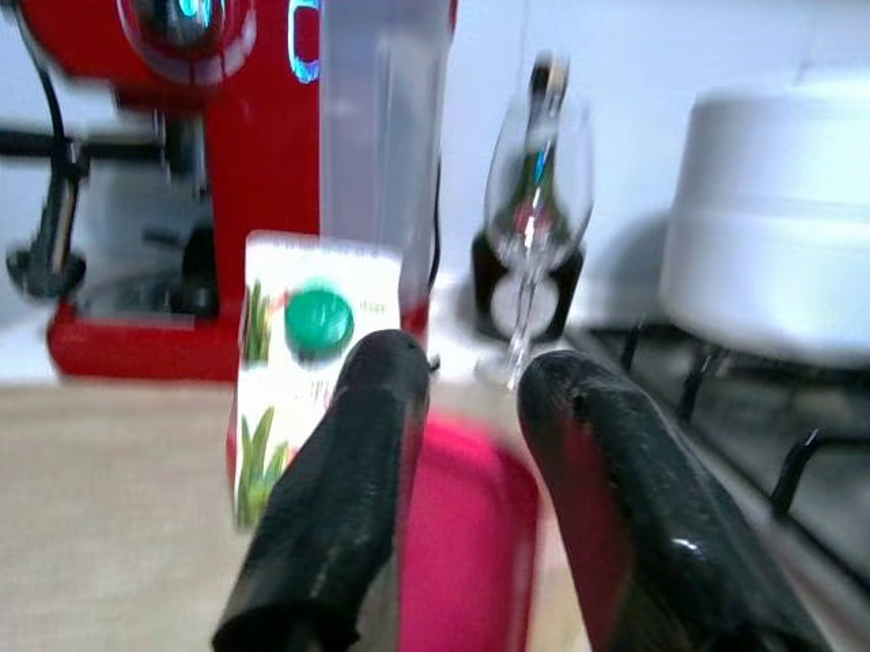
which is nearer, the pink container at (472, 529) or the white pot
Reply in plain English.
The pink container is the nearer one.
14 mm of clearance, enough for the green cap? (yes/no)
no
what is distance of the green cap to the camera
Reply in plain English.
I'd say 219 mm.
